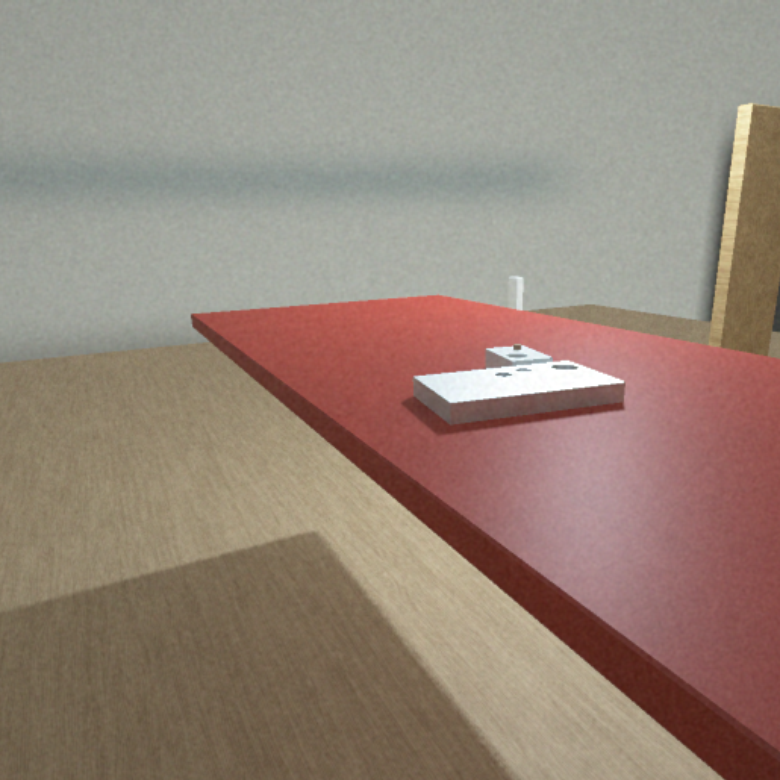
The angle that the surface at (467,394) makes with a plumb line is 88°.
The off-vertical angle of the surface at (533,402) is 1°.
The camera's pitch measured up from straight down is 75°.
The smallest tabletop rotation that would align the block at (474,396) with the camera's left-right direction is 17°.
